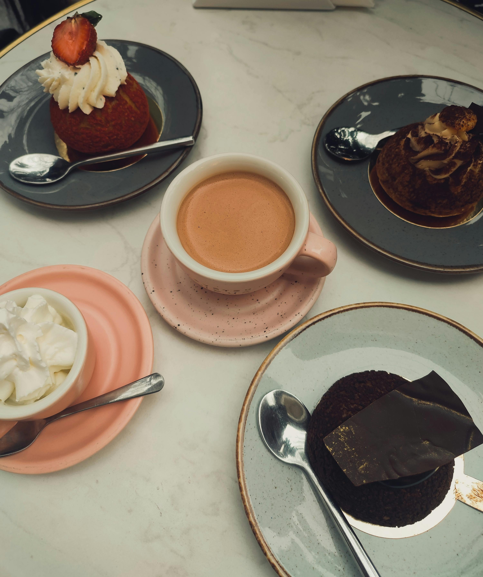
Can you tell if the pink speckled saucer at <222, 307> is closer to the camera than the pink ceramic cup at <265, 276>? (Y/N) N
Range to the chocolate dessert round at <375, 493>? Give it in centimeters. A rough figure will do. Roughly 26 cm.
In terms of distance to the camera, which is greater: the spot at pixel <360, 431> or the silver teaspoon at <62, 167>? My answer is the silver teaspoon at <62, 167>.
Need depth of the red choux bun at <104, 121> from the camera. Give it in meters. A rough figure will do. Estimated at 0.33 m.
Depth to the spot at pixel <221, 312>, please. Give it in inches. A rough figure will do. Somewhere near 12 in.
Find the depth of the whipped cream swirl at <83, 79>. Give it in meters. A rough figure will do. Somewhere near 0.31 m.
